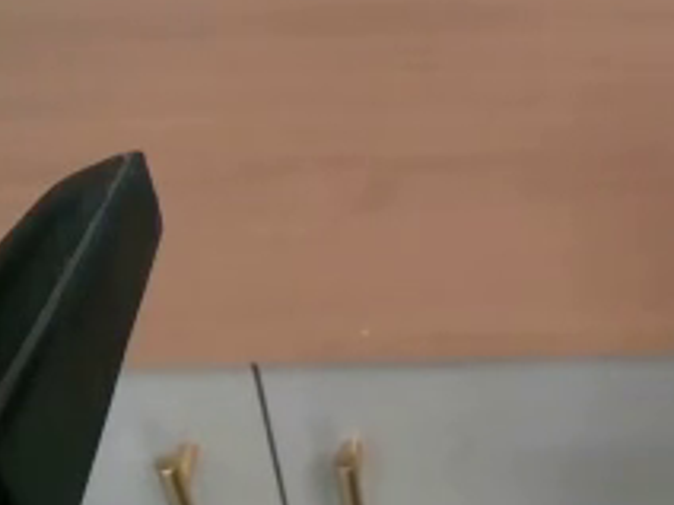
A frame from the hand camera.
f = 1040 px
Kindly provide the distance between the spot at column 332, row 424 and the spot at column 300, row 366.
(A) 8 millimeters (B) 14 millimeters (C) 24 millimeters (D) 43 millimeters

(D) 43 millimeters

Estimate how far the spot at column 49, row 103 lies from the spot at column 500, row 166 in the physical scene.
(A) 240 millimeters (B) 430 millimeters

(A) 240 millimeters

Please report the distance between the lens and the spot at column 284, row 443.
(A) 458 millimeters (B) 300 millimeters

(A) 458 millimeters

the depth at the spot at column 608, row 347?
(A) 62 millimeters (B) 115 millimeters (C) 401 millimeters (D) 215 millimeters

(C) 401 millimeters

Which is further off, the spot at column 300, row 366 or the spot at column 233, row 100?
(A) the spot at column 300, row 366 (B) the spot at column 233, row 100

(B) the spot at column 233, row 100

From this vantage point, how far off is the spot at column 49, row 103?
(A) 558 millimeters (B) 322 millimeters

(A) 558 millimeters

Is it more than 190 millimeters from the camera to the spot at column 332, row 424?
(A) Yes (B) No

(A) Yes

